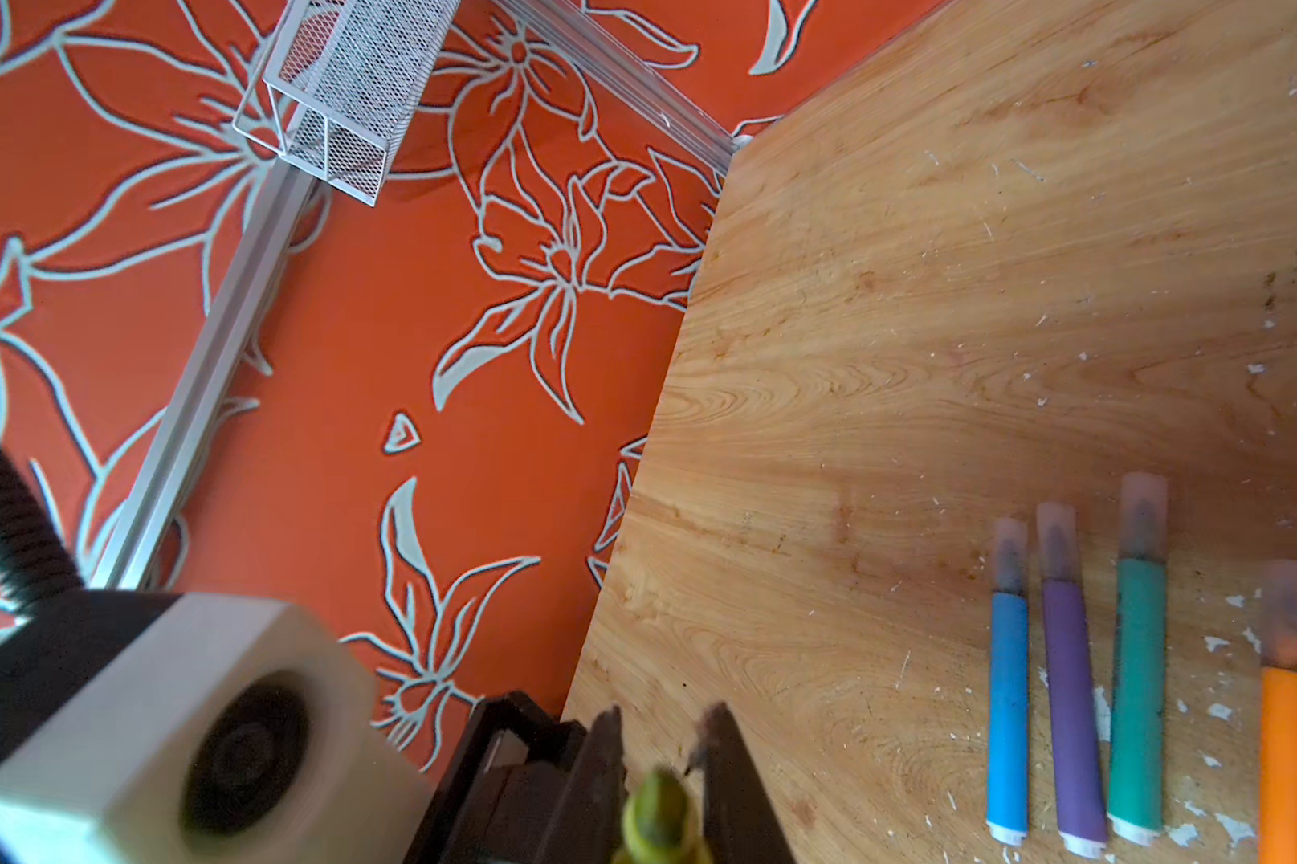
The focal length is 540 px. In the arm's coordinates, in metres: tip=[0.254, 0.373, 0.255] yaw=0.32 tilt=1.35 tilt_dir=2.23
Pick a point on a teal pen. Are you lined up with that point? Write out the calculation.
Teal pen: at (1134, 803)
Where the gripper would land if lowered straight down: (658, 736)
Gap right in the image ≈ -0.014 m (as if seen from straight overhead; perspective puts the point's pixel right of the landing spot)
Gap up in the image ≈ 0.006 m (as if seen from straight overhead; perspective puts the point's pixel below the landing spot)
Image right, in the arm's axes = (cos(yaw), sin(yaw)) = (cos(0.32), sin(0.32)) = (0.949, 0.315)
Image up, in the arm's axes = (-sin(yaw), cos(yaw)) = (-0.315, 0.949)
Move = gap right × image right + gap up × image up = -0.014 × (0.949, 0.315) + 0.006 × (-0.315, 0.949) = (-0.015, 0.001) m
New position = tip + move = (0.254, 0.373) + (-0.015, 0.001) = (0.239, 0.374) m
Length of the move = √((-0.015)² + 0.001²) = 0.015 m
Lined up (within 0.02 m)? 0.015 < 0.02, so yes
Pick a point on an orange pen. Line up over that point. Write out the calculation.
Orange pen: at (1294, 602)
Where the gripper would land if lowered straight down: (658, 736)
Gap right in the image ≈ 0.059 m
Gap up in the image ≈ 0.052 m
Image right, in the arm's axes = (cos(yaw), sin(yaw)) = (cos(0.32), sin(0.32)) = (0.949, 0.315)
Image up, in the arm's axes = (-sin(yaw), cos(yaw)) = (-0.315, 0.949)
Move = gap right × image right + gap up × image up = 0.059 × (0.949, 0.315) + 0.052 × (-0.315, 0.949) = (0.040, 0.068) m
New position = tip + move = (0.254, 0.373) + (0.040, 0.068) = (0.294, 0.441) m
Length of the move = √(0.040² + 0.068²) = 0.079 m
Already lined up (within 0.02 m)? 0.079 ≥ 0.02, so no
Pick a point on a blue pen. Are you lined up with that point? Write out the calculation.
Blue pen: at (1011, 535)
Where the gripper would land if lowered straight down: (658, 736)
Gap right in the image ≈ -0.016 m (as if seen from straight overhead; perspective puts the point's pixel right of the landing spot)
Gap up in the image ≈ 0.114 m
Image right, in the arm's axes = (cos(yaw), sin(yaw)) = (cos(0.32), sin(0.32)) = (0.949, 0.315)
Image up, in the arm's axes = (-sin(yaw), cos(yaw)) = (-0.315, 0.949)
Move = gap right × image right + gap up × image up = -0.016 × (0.949, 0.315) + 0.114 × (-0.315, 0.949) = (-0.051, 0.103) m
New position = tip + move = (0.254, 0.373) + (-0.051, 0.103) = (0.203, 0.476) m
Length of the move = √((-0.051)² + 0.103²) = 0.115 m
Lined up (within 0.02 m)? 0.115 ≥ 0.02, so no
